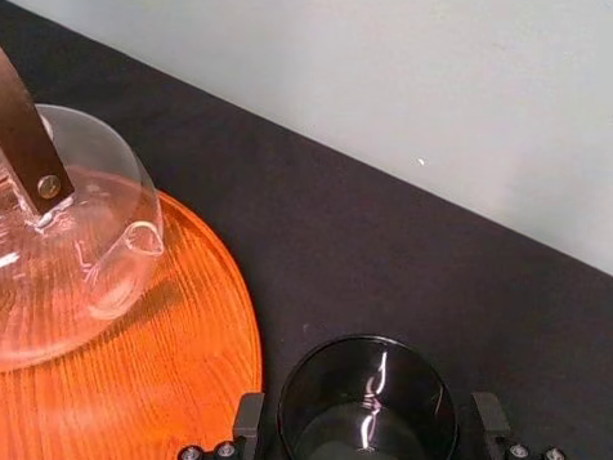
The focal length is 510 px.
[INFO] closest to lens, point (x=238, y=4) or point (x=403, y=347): Point (x=403, y=347).
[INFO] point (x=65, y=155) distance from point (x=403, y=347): 0.176 m.
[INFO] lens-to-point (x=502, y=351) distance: 0.259 m.
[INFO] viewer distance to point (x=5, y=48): 0.525 m.
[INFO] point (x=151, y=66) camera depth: 0.495 m.
